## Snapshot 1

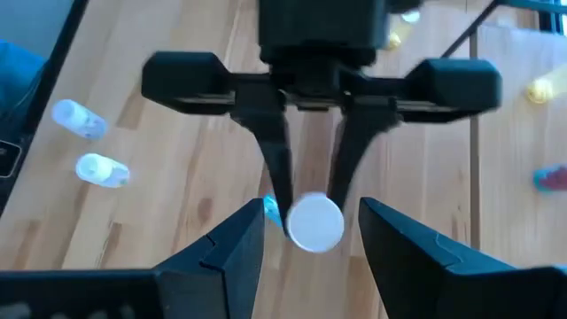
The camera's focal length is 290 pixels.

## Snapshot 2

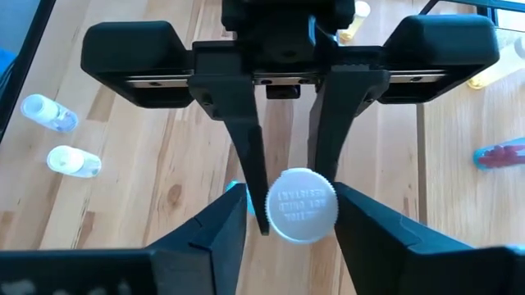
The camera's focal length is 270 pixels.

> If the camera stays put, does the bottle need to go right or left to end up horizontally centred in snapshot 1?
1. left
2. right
2
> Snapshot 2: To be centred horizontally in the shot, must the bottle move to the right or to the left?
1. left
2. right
2
